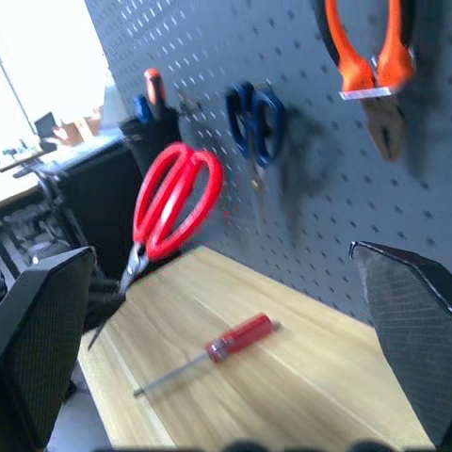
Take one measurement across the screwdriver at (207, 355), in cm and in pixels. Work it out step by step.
True size ≈ 17.9 cm
Edges: (135, 397), (269, 320)
Size in pixels = √((269 − 135)² + (397 − 320)²) = 155 px
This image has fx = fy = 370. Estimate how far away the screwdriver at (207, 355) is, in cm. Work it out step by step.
Depth = focal length × true size / size in pixels = 370 × 17.9 / 155 = 42.7 cm
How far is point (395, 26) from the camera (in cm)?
21.4
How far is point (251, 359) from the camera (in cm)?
41.7
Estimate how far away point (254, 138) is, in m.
0.35
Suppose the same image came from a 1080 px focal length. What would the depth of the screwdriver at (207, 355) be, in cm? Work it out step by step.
Depth = focal length × true size / size in pixels = 1080 × 17.9 / 155 = 124.7 cm
